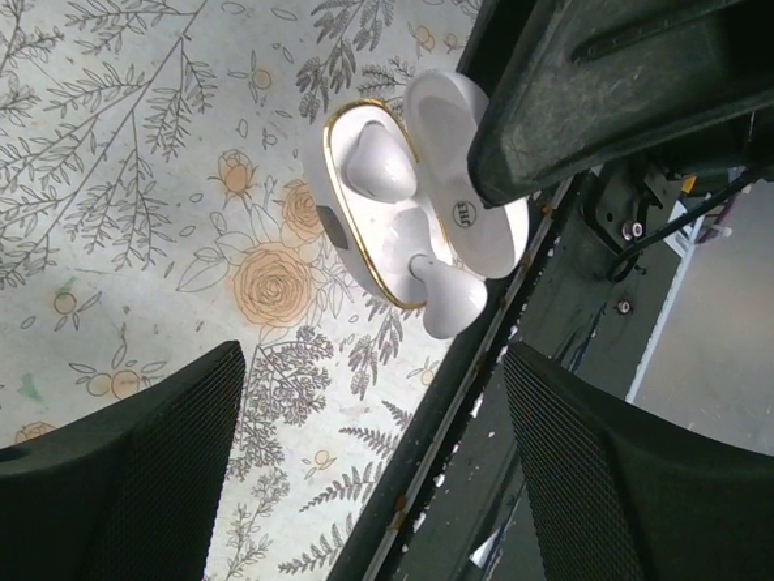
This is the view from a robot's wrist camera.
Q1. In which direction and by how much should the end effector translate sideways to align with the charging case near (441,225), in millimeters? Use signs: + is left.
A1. -17

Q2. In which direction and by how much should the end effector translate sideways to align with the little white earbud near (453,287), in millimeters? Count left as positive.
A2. -19

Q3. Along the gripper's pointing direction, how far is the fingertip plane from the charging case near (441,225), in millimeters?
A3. 22

